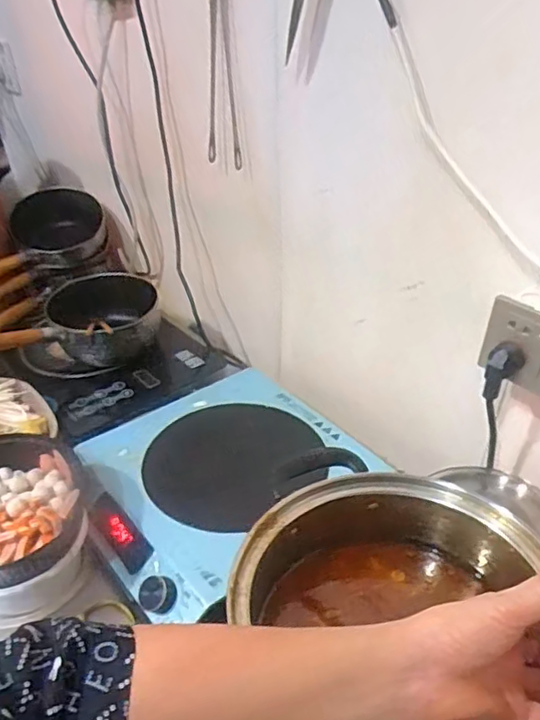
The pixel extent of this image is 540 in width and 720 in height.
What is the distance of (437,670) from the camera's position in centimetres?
29.0

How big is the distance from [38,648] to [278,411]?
0.56m

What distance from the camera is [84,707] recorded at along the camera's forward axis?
294mm

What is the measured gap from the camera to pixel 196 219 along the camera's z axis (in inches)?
40.20

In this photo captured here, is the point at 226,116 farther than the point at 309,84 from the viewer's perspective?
Yes

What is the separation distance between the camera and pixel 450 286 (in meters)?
0.72

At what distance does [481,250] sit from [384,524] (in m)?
0.32

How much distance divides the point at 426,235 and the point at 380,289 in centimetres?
9.4

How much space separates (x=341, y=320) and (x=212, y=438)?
24.5cm

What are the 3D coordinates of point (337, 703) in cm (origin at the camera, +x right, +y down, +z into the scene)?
(3.5, 18.1, 29.1)

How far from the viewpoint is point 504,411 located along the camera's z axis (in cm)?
71.5

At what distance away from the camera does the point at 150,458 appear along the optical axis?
2.593ft

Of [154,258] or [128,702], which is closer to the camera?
[128,702]

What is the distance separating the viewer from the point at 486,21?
1.963ft

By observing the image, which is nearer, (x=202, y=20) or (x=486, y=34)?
(x=486, y=34)

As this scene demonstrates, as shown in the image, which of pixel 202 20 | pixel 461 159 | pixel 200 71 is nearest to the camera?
pixel 461 159

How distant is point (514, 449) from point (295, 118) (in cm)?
50.5

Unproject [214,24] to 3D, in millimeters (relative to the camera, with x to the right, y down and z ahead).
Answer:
(-64, -376, 744)

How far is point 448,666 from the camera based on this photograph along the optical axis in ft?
0.95

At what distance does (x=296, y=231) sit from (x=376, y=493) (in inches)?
17.11

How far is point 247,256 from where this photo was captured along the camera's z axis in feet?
3.47

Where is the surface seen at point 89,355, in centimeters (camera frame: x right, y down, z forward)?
(-28.7, -0.2, 95.6)

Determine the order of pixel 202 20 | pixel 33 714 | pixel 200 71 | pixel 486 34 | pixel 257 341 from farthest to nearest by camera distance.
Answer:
pixel 257 341
pixel 200 71
pixel 202 20
pixel 486 34
pixel 33 714
